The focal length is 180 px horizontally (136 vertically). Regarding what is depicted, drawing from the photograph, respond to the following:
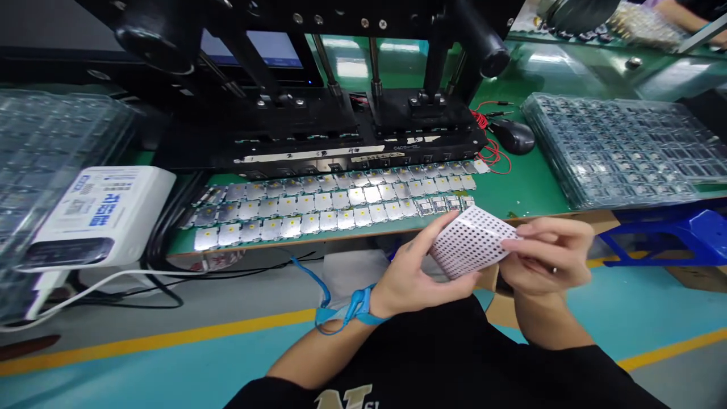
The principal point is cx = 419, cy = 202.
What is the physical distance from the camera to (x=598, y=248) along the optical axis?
105.6 centimetres

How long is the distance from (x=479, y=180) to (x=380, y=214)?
17.9 cm

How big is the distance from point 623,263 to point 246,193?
1763 millimetres

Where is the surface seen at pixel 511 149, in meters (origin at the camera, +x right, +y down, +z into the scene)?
(0.174, -0.134, 0.336)

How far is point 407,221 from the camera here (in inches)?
10.04

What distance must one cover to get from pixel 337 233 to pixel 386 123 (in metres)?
0.209

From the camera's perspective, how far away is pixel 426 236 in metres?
0.164

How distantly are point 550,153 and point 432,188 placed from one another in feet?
0.819

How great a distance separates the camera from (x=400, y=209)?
25.9 cm

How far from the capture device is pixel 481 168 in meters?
0.312

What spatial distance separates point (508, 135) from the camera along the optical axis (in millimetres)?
334

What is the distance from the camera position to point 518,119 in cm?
38.6

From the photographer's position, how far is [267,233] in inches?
8.77

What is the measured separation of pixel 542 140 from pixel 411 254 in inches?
15.10

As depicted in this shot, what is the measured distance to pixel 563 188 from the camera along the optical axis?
1.049ft

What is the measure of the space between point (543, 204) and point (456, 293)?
256 millimetres

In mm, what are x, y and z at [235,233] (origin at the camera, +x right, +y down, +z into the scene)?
(-227, 50, 218)

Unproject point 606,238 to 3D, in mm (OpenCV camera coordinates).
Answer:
(1085, 269, 1027)
